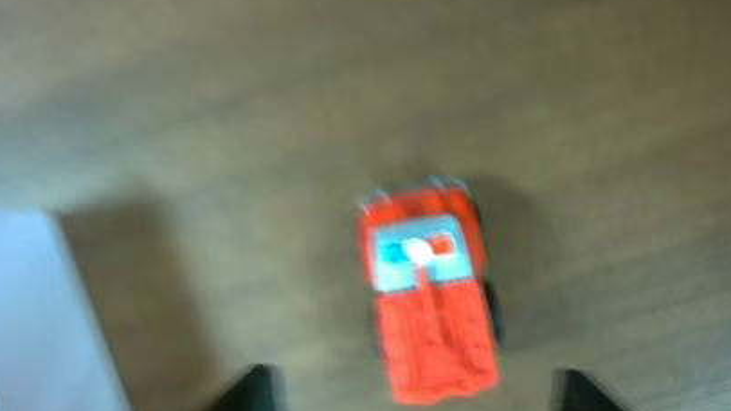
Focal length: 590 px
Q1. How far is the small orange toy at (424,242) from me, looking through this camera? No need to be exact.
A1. approximately 24 cm

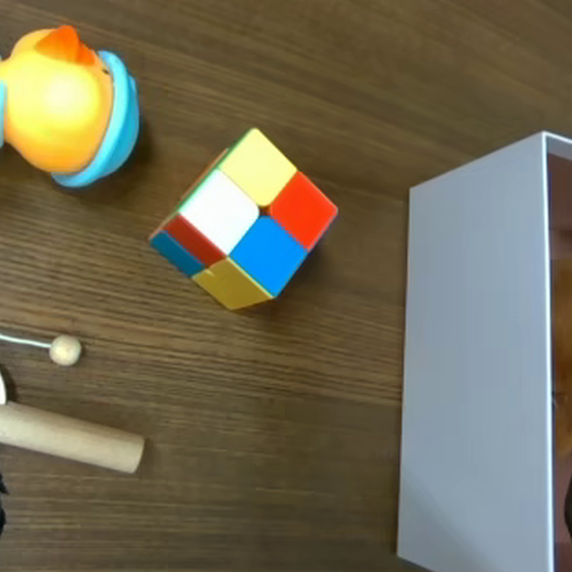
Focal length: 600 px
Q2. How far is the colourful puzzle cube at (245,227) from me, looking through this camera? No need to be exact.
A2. approximately 23 cm

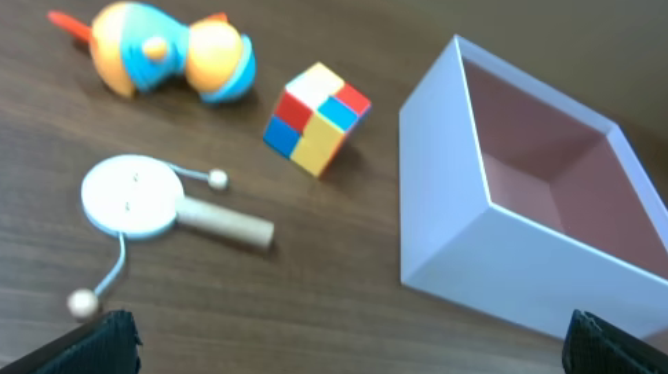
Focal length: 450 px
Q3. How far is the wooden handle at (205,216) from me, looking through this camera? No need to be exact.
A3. approximately 25 cm

